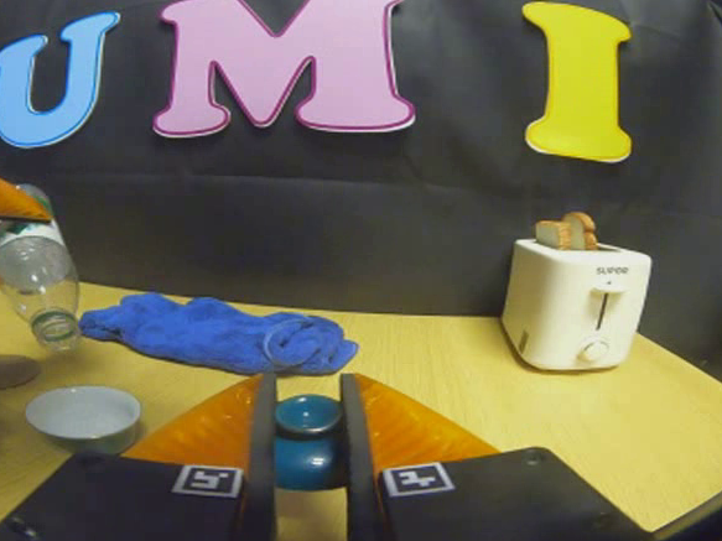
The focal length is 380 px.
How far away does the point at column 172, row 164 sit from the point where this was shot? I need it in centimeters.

48 cm

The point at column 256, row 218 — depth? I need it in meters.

0.51 m

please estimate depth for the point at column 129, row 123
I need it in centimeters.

45 cm

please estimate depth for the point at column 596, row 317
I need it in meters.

0.33 m

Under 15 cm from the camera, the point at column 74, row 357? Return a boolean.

false

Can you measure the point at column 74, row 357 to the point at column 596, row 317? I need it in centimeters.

56 cm

